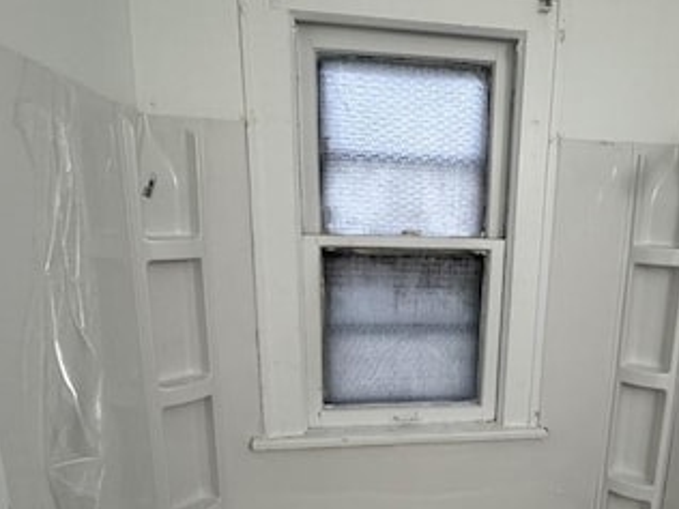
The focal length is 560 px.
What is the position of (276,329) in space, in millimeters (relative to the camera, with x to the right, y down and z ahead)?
(-142, 195, 1417)

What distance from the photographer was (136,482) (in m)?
1.15

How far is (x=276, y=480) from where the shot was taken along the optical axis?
144cm

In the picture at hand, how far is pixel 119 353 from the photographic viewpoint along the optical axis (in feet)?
3.64

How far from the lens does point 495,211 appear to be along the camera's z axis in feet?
4.70

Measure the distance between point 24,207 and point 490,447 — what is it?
3.82 ft

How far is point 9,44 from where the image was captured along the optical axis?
848 millimetres

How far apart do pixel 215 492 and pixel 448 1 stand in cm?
132

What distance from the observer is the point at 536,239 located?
4.50ft

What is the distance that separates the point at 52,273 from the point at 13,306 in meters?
0.12

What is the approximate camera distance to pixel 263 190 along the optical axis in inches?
54.6

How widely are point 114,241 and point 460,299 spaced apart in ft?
2.68

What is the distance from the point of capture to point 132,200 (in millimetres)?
1272

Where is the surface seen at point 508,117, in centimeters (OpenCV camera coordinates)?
(44, -34, 144)

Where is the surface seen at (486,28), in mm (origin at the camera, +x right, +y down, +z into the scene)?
(358, -514, 1359)

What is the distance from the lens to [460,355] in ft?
4.92

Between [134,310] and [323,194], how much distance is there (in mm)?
523

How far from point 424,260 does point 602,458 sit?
76 centimetres
